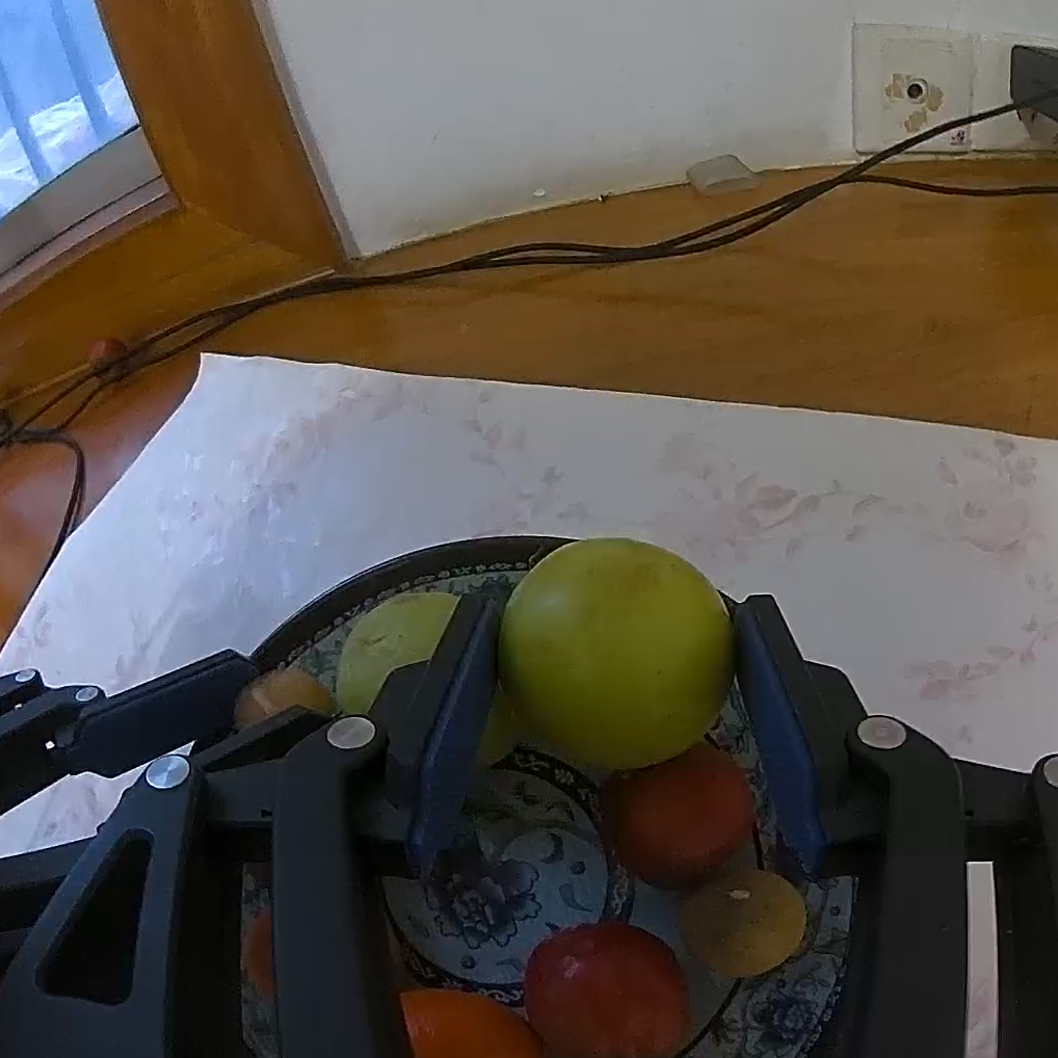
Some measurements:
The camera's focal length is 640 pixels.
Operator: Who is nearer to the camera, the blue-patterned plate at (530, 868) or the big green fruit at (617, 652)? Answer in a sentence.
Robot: Of the blue-patterned plate at (530, 868) and the big green fruit at (617, 652), the one in front from the camera's view is the big green fruit.
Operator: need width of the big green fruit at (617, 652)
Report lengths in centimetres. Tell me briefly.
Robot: The big green fruit at (617, 652) measures 4 cm across.
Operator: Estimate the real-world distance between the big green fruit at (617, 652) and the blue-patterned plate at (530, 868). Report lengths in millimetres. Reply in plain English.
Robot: Straight-line distance, the big green fruit at (617, 652) to the blue-patterned plate at (530, 868): 70 mm.
